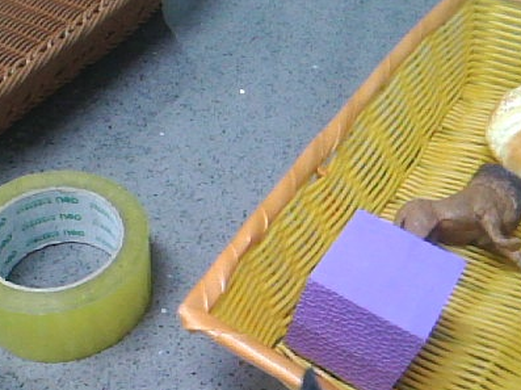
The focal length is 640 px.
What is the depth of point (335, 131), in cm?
40.3
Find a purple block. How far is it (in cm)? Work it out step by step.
Location: (377, 293)
Opposite edges: (334, 372), (407, 233)
Apparent span = sqrt((407 - 334)^2 + (372 - 233)^2) = 157 px
True span ≈ 8.0 cm
Depth = focal length * true span / apparent span = 640 * 8.0 / 157 = 32.6 cm
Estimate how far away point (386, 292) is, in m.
0.307
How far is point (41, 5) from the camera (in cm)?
59.9
